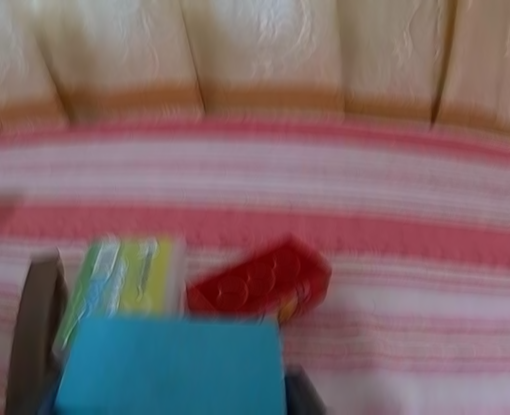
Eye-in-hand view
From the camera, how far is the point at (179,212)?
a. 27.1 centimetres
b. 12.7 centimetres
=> a
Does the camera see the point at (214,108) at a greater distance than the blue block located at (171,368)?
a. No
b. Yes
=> b
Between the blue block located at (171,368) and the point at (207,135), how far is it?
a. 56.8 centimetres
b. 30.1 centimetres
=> b
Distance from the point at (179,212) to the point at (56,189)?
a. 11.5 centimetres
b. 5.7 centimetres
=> a
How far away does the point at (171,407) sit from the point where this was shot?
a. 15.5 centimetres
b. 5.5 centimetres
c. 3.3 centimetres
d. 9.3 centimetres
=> d
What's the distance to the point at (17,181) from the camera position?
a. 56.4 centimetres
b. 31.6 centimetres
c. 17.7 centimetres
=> b
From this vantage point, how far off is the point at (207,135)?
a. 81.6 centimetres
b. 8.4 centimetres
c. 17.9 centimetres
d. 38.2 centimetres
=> d
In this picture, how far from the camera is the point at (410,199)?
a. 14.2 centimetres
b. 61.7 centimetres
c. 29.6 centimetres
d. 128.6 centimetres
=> c
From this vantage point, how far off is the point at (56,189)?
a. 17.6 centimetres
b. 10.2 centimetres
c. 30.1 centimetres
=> c
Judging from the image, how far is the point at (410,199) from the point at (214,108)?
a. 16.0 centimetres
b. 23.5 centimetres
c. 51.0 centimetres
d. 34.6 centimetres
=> b
